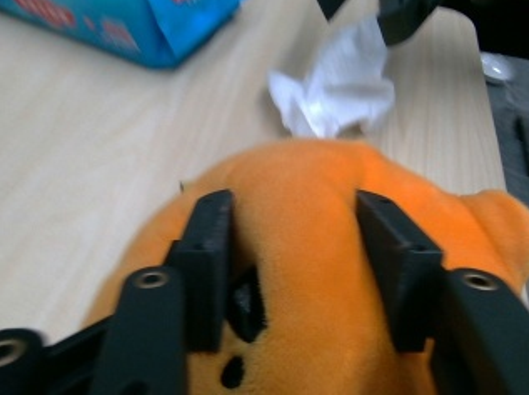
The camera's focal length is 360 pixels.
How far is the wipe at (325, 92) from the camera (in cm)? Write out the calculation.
Physical size ~ 6.7 cm
Endpoints: (281, 112), (383, 68)
Apparent size = sqrt((383 - 281)**2 + (112 - 68)**2) = 111 px
Depth = focal length * physical size / apparent size = 360 * 6.7 / 111 = 21.7 cm
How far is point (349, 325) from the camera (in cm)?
7.8
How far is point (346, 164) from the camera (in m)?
0.135
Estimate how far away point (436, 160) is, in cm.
23.8
